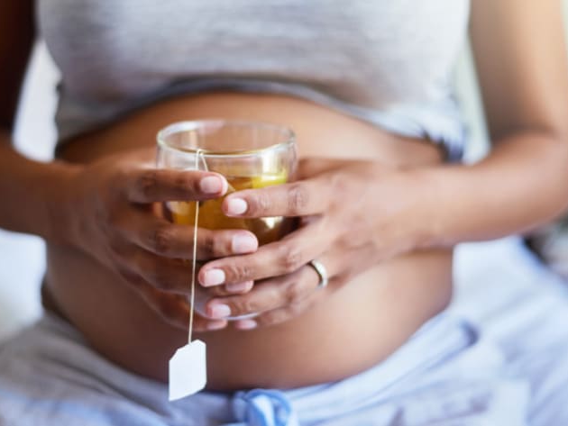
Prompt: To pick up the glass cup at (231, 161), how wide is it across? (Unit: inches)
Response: 3.9 in.

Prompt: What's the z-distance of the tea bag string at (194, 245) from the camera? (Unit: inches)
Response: 27.9 in.

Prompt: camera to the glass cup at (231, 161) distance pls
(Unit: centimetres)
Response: 72.0 cm.

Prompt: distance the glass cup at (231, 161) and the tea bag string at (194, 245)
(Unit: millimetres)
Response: 55 mm.

